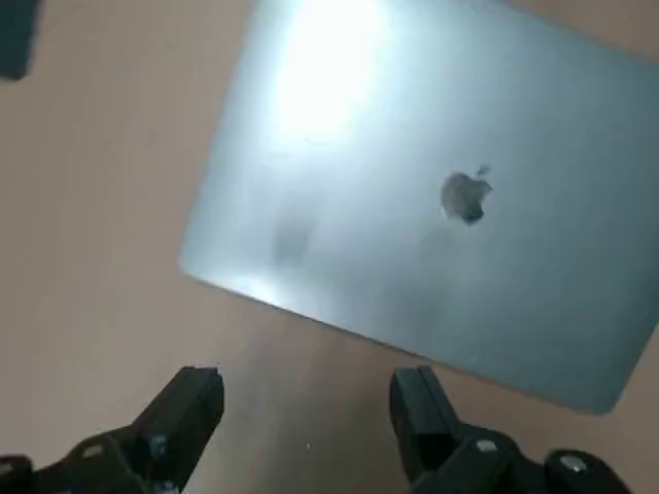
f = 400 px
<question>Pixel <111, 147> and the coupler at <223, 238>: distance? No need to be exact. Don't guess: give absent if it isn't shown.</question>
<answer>absent</answer>
<question>Need depth of the laptop at <432, 197> from the camera. No need to be exact. Don't guess: give absent if it isn't shown.</question>
<answer>25 centimeters</answer>
